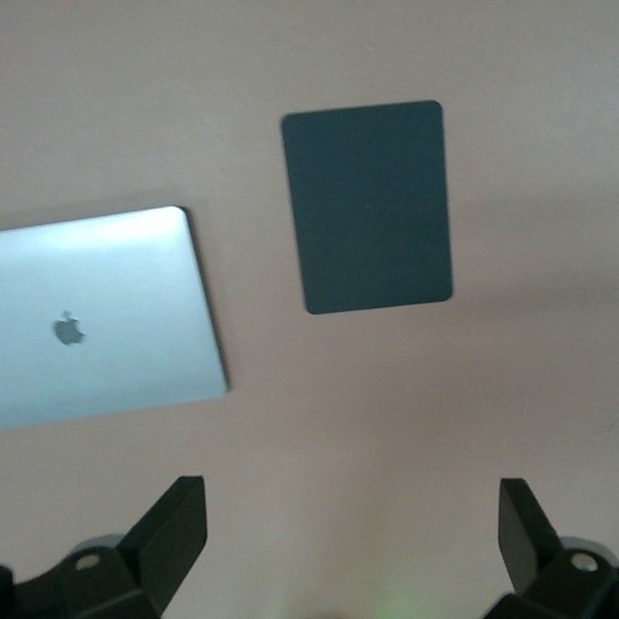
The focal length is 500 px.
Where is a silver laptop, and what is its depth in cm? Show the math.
Pixel: (88, 315)
Edge pixels: (68, 222), (97, 413)
Apparent size = sqrt((97 - 68)^2 + (413 - 222)^2) = 193 px
Real size: about 21.2 cm
Depth = focal length * real size / apparent size = 500 * 21.2 / 193 = 54.9 cm
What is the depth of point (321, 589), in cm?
65.1
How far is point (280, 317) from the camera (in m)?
0.552
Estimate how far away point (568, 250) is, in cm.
55.2
